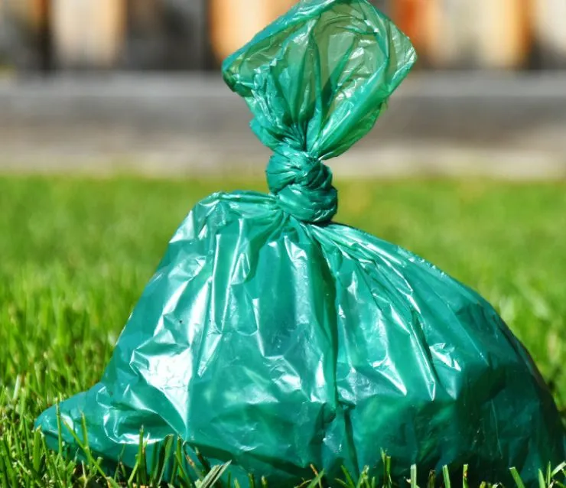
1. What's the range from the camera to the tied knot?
approximately 43 cm
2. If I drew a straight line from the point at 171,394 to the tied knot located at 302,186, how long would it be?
approximately 8 cm
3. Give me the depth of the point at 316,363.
approximately 40 cm
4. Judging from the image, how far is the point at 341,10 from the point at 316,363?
approximately 11 cm
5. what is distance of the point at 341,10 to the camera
approximately 43 cm
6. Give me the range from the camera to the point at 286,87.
approximately 43 cm
